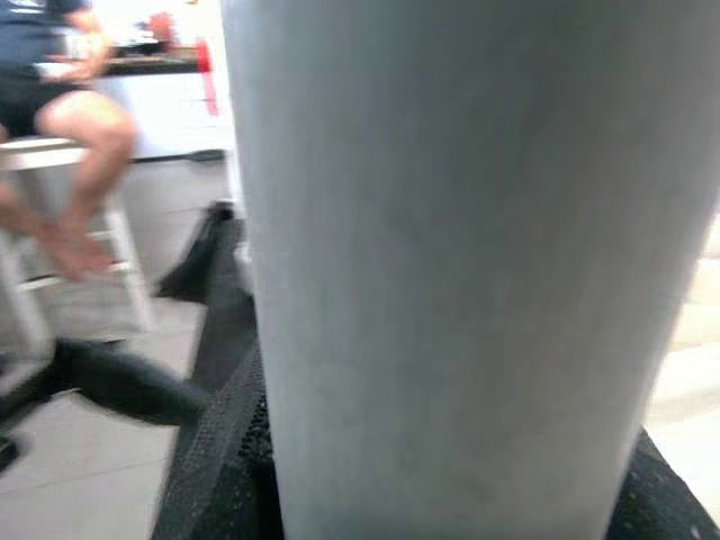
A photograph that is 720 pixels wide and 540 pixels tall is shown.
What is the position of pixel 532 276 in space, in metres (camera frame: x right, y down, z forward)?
(0.017, 0.001, 0.046)

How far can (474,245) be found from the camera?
0.045m

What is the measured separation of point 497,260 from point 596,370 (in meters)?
0.019

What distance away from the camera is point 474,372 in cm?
5.0

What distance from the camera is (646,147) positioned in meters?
0.042

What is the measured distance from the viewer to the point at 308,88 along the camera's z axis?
0.043m

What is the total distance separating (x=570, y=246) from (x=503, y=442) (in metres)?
0.025

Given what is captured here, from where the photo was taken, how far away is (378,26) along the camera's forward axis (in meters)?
0.039

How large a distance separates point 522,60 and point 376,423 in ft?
0.137

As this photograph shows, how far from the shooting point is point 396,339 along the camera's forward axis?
1.97 inches

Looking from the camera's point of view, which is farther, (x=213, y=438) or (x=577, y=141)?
(x=213, y=438)

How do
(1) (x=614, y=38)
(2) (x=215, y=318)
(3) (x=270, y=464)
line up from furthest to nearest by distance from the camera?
(2) (x=215, y=318) > (3) (x=270, y=464) > (1) (x=614, y=38)

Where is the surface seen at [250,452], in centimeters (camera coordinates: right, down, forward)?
(-1.5, 2.6, 6.2)

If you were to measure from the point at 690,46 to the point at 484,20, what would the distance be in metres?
0.019

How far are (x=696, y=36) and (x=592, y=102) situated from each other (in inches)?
0.43

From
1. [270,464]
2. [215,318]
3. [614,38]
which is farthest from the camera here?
[215,318]

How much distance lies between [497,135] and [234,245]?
1.650 ft

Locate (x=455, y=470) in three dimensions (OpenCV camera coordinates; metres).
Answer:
(0.011, 0.025, 0.056)

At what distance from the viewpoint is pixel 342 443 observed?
5.8 cm

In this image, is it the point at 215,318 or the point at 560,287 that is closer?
the point at 560,287

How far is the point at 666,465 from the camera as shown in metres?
0.065

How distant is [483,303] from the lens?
4.7 cm
